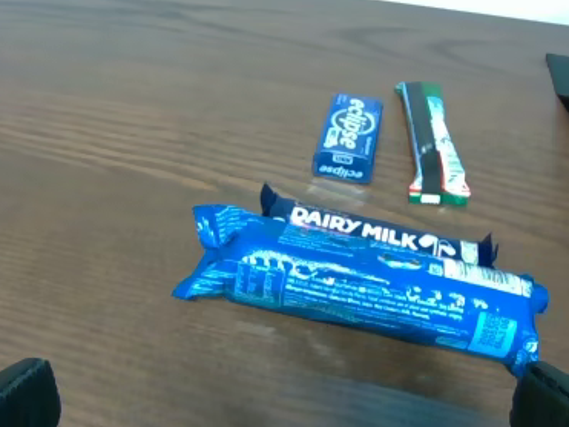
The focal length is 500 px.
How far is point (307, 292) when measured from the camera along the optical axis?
0.247 meters

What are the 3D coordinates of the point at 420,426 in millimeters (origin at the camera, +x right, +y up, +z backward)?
(63, -98, -229)

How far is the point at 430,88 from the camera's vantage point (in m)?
0.395

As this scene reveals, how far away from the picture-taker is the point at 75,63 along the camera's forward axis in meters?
0.443

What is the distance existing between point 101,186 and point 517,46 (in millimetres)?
431

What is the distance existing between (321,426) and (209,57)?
0.348m

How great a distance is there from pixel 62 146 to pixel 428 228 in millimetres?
264

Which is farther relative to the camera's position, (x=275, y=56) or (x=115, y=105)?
(x=275, y=56)

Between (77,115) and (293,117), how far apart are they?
17.0 centimetres

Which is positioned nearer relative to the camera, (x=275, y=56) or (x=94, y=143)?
(x=94, y=143)

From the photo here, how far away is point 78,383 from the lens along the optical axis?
0.236 m

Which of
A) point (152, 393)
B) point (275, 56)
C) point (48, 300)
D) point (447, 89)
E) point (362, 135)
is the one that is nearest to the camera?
point (152, 393)

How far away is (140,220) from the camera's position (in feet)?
1.029

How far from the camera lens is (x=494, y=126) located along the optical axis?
1.326 ft

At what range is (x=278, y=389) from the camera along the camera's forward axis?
23.9 cm

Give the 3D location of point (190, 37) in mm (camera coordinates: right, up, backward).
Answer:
(-92, 172, -487)

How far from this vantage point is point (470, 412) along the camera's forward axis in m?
0.235
